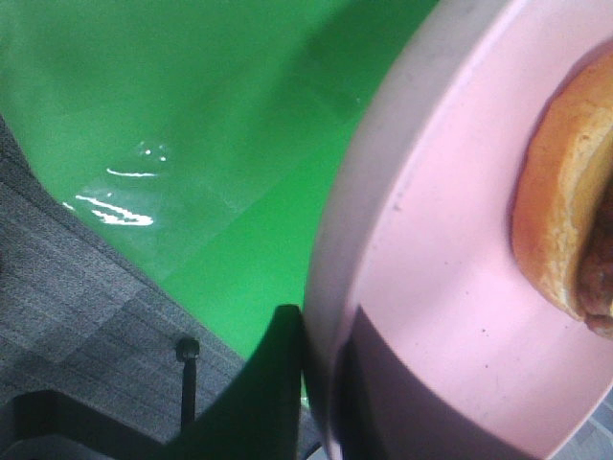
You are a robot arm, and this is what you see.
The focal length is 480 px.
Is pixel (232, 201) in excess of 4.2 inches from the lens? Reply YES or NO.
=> YES.
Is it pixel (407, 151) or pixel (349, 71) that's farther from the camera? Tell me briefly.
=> That's pixel (349, 71).
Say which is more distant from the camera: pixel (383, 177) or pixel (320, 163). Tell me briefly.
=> Looks like pixel (320, 163).
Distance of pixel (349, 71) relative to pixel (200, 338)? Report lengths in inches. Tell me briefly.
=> 46.6 inches or so.
